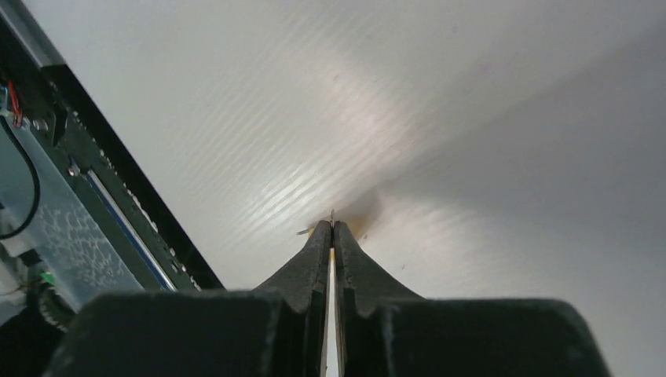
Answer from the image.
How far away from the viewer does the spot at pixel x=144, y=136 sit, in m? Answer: 0.260 metres
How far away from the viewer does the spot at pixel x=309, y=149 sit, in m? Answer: 0.176 metres
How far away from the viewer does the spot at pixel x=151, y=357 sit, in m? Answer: 0.030 metres
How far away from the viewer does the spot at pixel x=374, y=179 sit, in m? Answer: 0.161 metres
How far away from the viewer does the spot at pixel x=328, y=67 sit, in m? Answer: 0.150 metres
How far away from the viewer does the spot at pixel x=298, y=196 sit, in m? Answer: 0.194 metres
